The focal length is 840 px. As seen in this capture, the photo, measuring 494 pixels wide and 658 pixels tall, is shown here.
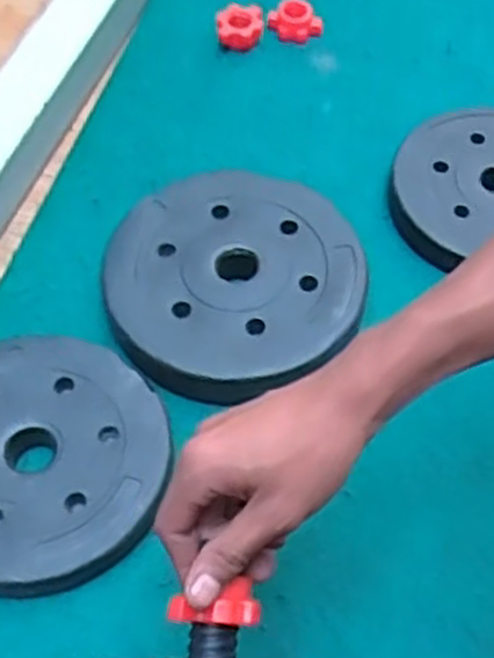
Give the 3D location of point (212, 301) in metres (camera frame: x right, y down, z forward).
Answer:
(-0.022, -0.019, 0.615)

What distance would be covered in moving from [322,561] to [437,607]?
8.0 cm

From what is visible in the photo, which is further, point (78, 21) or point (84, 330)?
point (78, 21)

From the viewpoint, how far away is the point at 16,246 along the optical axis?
69.4cm

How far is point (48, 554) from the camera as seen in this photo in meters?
0.525

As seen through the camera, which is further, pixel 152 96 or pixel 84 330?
pixel 152 96

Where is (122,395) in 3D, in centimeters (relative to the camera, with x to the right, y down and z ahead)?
(-8.1, 4.5, 57.9)

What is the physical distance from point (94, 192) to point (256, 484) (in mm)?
384

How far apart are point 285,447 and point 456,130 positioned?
426 millimetres

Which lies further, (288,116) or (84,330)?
(288,116)

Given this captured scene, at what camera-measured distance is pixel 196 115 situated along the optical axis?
75.4 centimetres

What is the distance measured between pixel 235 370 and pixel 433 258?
7.57 inches

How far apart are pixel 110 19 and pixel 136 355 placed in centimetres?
36.5

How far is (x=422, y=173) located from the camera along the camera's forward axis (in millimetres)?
683

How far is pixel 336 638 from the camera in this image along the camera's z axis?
51.8 cm

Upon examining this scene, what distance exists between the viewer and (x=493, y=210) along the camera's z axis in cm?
67.1

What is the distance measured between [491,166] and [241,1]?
0.288m

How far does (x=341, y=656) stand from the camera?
51.2cm

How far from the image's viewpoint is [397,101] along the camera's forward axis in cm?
74.2

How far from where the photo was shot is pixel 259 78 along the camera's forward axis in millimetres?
780

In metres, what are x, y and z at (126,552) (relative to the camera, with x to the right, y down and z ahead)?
(-0.073, 0.141, 0.539)
